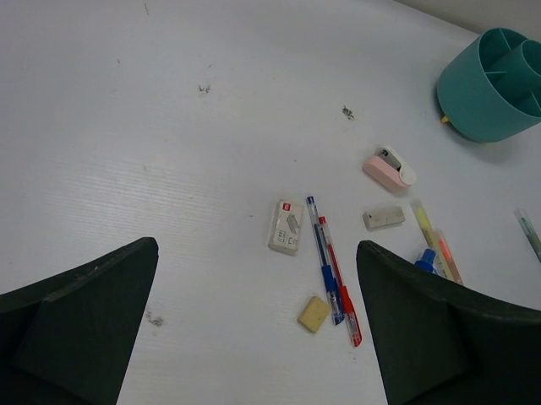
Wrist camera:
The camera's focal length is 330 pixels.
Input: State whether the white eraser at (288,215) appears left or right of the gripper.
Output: right
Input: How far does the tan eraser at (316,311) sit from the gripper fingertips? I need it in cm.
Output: 23.2
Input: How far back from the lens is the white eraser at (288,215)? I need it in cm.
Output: 37.3
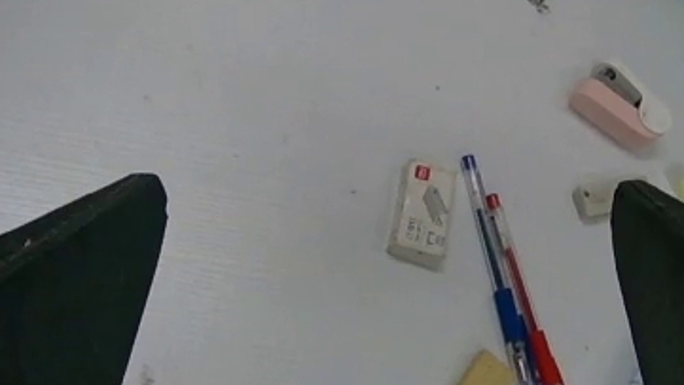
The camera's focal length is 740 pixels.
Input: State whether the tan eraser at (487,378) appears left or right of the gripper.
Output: right
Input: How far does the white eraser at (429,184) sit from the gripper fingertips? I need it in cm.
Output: 28.2
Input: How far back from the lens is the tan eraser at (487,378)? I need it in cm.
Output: 39.4
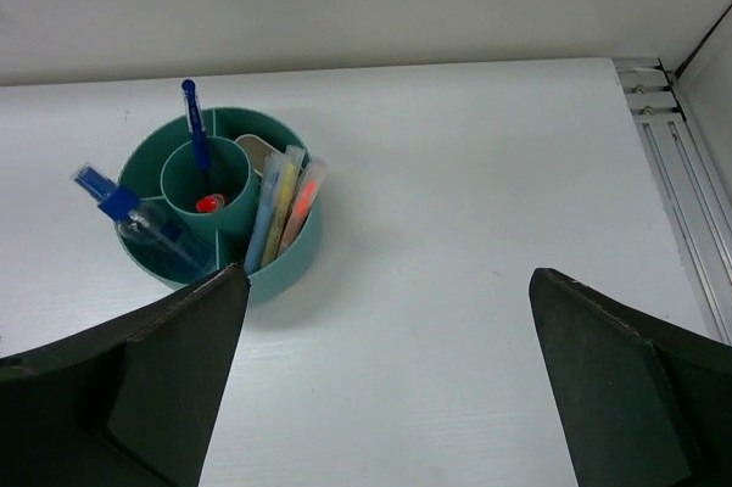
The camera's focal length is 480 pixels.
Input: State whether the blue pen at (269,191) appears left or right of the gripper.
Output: left
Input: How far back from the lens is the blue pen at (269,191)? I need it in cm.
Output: 33.7
